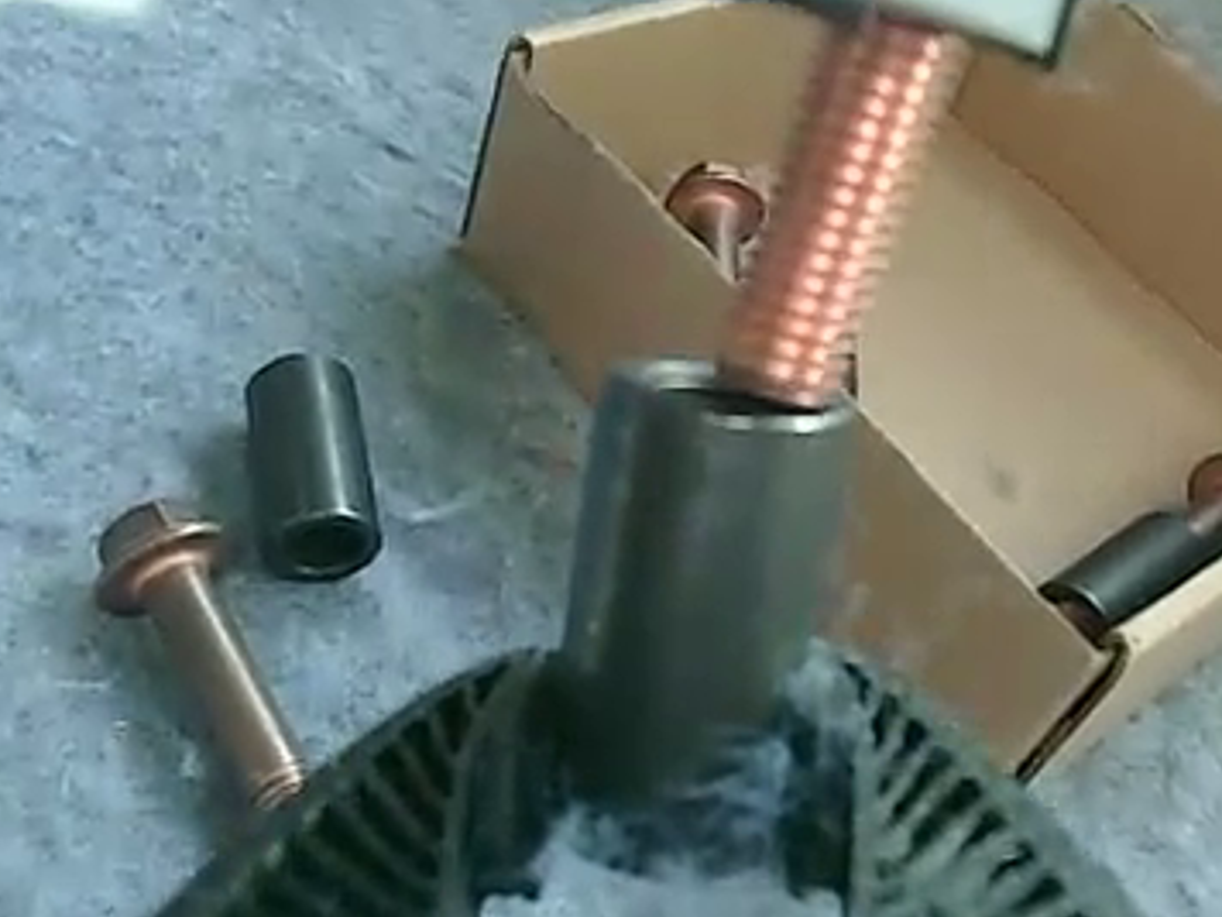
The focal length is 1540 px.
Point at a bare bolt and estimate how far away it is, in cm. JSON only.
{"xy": [159, 551], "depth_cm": 22.0}
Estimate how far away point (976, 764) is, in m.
0.106
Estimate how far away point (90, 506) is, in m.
0.238
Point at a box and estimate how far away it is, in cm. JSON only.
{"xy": [1131, 286], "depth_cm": 36.3}
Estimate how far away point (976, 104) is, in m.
0.383
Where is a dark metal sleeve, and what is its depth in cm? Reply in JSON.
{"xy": [314, 499], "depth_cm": 23.3}
